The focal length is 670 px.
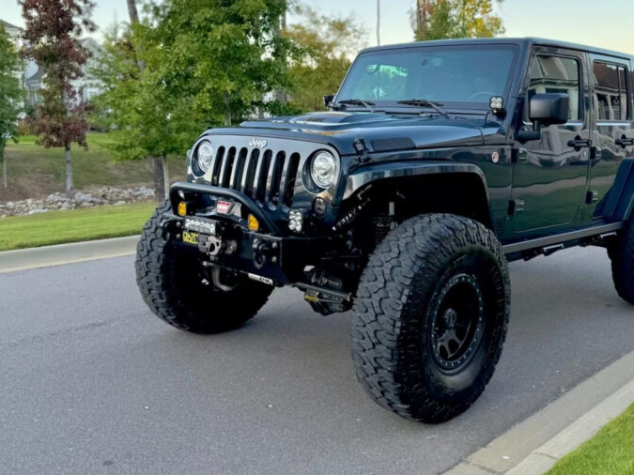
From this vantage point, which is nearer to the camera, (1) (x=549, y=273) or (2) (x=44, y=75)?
(1) (x=549, y=273)

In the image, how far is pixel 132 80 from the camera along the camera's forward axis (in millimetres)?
14880

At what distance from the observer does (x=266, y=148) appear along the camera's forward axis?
3.74 meters

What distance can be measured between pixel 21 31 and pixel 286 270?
72.2 ft

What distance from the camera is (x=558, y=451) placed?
312cm

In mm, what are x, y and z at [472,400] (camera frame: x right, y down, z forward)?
(871, 905, 3721)

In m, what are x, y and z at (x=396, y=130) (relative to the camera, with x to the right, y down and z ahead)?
(0.45, -0.60, 3.70)

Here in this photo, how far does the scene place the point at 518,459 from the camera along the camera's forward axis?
3224mm

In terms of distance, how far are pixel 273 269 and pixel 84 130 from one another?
20559 mm

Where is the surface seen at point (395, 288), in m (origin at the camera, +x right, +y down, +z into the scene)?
(0.39, 0.25, 3.31)

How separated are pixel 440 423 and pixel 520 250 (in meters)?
1.45

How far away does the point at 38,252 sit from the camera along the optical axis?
7882 mm

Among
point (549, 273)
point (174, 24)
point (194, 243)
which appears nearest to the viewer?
point (194, 243)

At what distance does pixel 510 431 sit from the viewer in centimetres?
353

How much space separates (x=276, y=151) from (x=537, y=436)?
2042 millimetres

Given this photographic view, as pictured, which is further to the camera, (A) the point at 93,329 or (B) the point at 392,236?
(A) the point at 93,329

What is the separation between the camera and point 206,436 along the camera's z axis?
11.6 feet

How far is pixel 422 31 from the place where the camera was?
20.2m

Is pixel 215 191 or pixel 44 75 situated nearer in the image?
pixel 215 191

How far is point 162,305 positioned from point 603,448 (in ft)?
9.64

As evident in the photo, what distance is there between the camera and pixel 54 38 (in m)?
20.9

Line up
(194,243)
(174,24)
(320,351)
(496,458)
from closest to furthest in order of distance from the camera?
(496,458), (194,243), (320,351), (174,24)

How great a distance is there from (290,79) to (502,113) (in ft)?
31.1
